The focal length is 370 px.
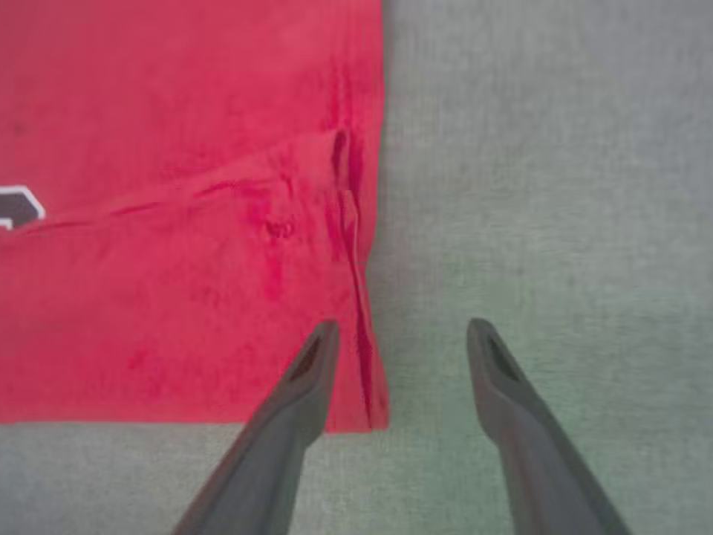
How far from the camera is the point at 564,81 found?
0.125 m

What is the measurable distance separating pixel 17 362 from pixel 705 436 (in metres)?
0.276

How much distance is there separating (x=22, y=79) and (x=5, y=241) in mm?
72

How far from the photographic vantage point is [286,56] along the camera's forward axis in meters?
0.142

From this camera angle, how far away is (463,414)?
0.435 feet

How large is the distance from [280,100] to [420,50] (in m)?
0.058

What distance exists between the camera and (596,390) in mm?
119

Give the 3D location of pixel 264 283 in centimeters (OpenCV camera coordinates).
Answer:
(-3.3, 0.6, 13.7)

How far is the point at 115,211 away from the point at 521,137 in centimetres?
15.7

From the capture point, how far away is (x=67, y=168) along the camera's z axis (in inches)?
6.16

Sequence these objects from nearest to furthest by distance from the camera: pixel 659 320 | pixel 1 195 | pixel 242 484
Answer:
pixel 242 484 < pixel 659 320 < pixel 1 195

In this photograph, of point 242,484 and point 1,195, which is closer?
point 242,484

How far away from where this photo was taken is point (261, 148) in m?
0.137

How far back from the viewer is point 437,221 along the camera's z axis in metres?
0.137

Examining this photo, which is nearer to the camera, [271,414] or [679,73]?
[271,414]

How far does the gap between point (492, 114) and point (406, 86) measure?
3.5cm

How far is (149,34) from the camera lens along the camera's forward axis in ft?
0.501

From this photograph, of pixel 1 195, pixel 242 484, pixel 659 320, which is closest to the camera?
pixel 242 484

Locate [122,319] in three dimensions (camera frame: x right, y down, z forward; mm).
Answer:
(-92, 20, 151)

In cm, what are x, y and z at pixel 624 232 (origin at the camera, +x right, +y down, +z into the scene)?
(9.2, -1.2, 11.6)

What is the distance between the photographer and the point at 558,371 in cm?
12.2

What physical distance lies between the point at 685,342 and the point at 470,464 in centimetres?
8.7

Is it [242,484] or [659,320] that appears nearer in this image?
[242,484]
